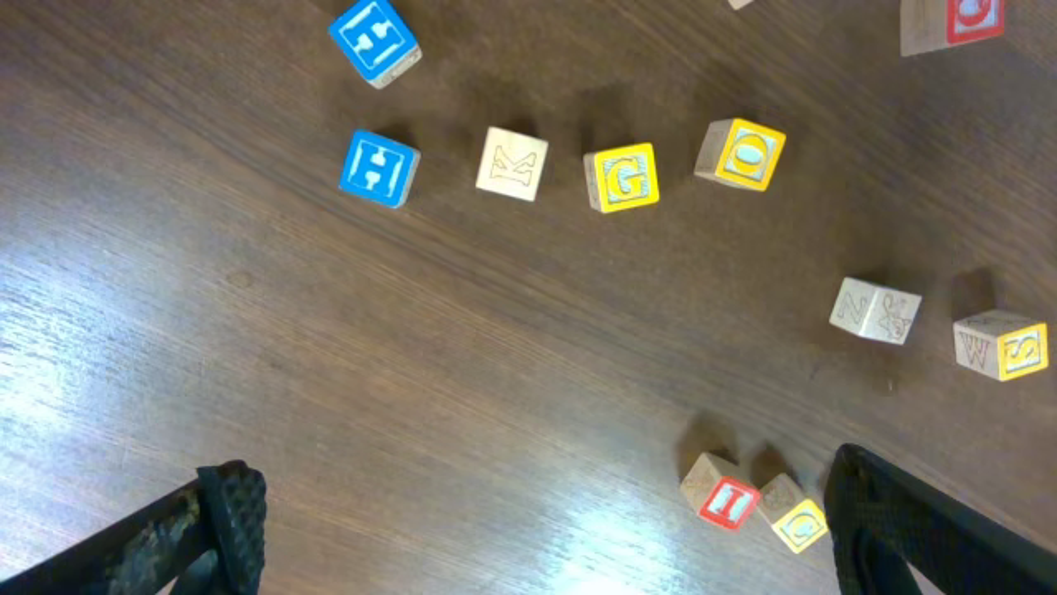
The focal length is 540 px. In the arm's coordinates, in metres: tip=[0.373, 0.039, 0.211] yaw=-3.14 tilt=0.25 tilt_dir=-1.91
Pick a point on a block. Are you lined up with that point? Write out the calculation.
Block: pixel (1000, 337)
Spot straight below the gripper: (495, 274)
Error right in the picture ≈ 0.296 m
Error up in the picture ≈ -0.034 m
Picture right, in the arm's axes = (cos(yaw), sin(yaw)) = (cos(-3.14), sin(-3.14)) = (-1.000, -0.002)
Picture up, in the arm's axes = (-sin(yaw), cos(yaw)) = (0.002, -1.000)
Move = error right × picture right + error up × picture up = 0.296 × (-1.000, -0.002) + (-0.034) × (0.002, -1.000) = (-0.296, 0.033) m
Goal = tip + move = (0.373, 0.039) + (-0.296, 0.033) = (0.077, 0.072) m
Distance to move = √((-0.296)² + 0.033²) = 0.298 m
Lined up (within 0.02 m)? 0.298 ≥ 0.02, so no
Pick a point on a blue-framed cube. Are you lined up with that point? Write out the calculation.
Blue-framed cube: pixel (383, 159)
Spot straight below the gripper: (495, 274)
Error right in the picture ≈ -0.055 m
Error up in the picture ≈ 0.062 m
Picture right, in the arm's axes = (cos(yaw), sin(yaw)) = (cos(-3.14), sin(-3.14)) = (-1.000, -0.002)
Picture up, in the arm's axes = (-sin(yaw), cos(yaw)) = (0.002, -1.000)
Move = error right × picture right + error up × picture up = -0.055 × (-1.000, -0.002) + 0.062 × (0.002, -1.000) = (0.055, -0.062) m
Goal = tip + move = (0.373, 0.039) + (0.055, -0.062) = (0.428, -0.023) m
Distance to move = √(0.055² + (-0.062)²) = 0.083 m
Lined up (within 0.02 m)? 0.083 ≥ 0.02, so no
